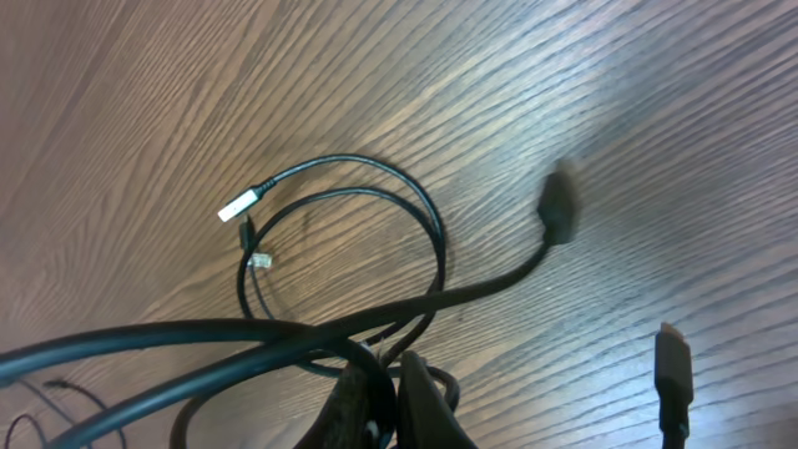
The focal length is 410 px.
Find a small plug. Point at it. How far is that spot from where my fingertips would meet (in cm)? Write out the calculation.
Where the fingertips would meet: at (394, 371), depth ~ 9.5 cm
Small plug: at (557, 206), depth ~ 23.1 cm
Ahead = object depth - fingertip depth = 23.1 - 9.5 = 13.6 cm
Right of the fingertips ~ 9.3 cm
Down from the fingertips ~ -4.4 cm
Distance = sqrt(ahead**2 + right**2 + down**2) = sqrt(13.6**2 + 9.3**2 + (-4.4)**2) = 17.1 cm
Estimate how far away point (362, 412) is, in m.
0.066
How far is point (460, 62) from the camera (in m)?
0.235
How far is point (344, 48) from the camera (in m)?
0.262
